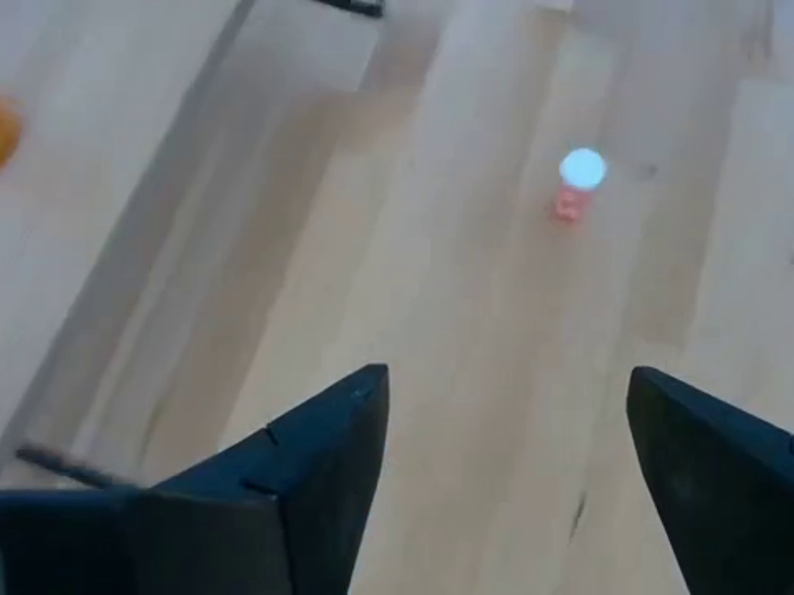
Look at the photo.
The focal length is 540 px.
gripper aperture needed for the white cap? Reply in plain English.

About 1.1in across.

